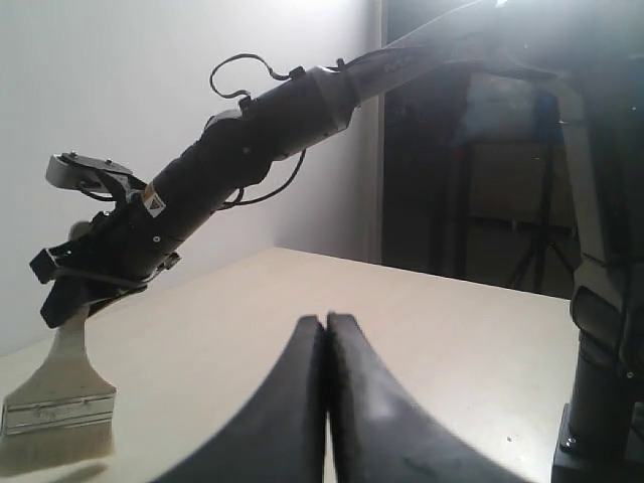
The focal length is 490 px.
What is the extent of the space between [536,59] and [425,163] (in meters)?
1.864

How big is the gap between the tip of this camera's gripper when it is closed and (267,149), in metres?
0.312

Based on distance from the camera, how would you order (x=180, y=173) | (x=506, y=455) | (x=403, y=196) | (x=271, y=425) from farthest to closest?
(x=403, y=196) > (x=506, y=455) > (x=180, y=173) > (x=271, y=425)

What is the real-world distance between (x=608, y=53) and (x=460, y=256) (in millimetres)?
2183

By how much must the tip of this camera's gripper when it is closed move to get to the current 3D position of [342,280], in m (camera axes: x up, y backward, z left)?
(-0.090, -0.870, -0.043)

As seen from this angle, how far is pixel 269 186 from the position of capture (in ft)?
3.881

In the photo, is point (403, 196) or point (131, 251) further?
point (403, 196)

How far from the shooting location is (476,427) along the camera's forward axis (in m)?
0.544

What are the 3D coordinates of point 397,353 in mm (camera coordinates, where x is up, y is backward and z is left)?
(-190, -701, -110)

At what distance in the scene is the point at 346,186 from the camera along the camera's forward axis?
59.33 inches

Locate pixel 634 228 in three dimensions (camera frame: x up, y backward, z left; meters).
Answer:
(-0.007, -0.361, -0.227)

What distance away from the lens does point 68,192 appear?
0.757 meters

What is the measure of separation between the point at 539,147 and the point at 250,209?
5.590ft

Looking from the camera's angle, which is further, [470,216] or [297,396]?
[470,216]

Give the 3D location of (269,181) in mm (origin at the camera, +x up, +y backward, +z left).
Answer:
(90, -1183, 122)

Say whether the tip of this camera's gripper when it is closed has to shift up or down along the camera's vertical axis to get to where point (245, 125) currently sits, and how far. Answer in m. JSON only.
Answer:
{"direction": "up", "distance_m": 0.109}

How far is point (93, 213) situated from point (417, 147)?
63.01 inches

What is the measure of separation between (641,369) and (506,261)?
221.6 centimetres

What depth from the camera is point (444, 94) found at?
2.156m

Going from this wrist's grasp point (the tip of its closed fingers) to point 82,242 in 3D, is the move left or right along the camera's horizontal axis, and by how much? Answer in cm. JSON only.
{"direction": "left", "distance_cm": 20.8}

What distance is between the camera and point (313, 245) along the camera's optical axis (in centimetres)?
138.8

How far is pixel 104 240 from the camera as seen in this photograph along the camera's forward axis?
0.433 m

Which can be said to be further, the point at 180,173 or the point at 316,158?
the point at 316,158

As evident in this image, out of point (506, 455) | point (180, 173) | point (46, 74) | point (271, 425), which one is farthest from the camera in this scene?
point (46, 74)

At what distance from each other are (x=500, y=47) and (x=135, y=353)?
0.615 meters

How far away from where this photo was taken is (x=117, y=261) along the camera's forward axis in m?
0.435

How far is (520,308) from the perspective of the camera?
0.849 meters
